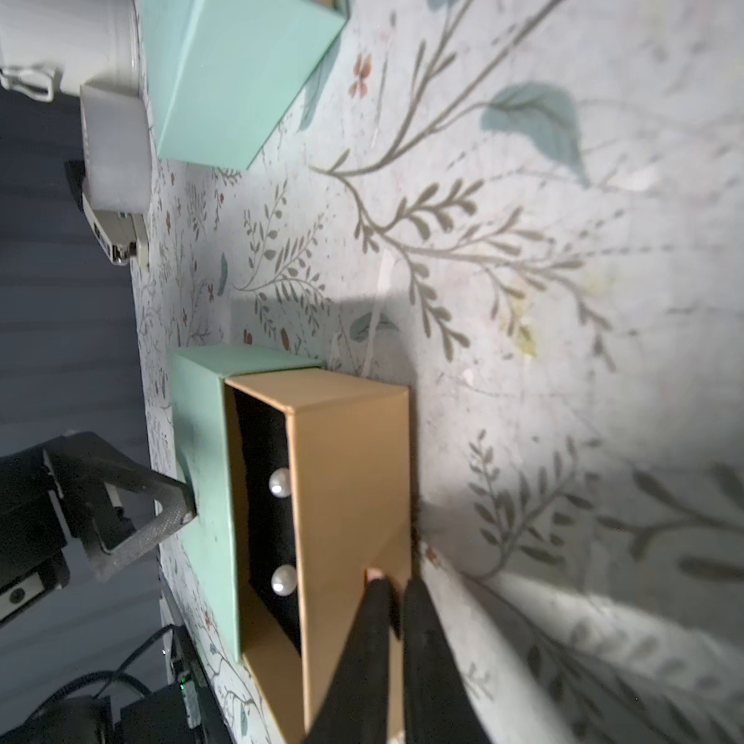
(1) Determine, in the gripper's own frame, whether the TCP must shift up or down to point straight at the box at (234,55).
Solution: Up.
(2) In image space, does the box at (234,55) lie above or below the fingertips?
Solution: Above.
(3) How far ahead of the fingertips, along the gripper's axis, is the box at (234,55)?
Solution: Roughly 8.2 cm.
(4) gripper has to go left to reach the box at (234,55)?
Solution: Yes.
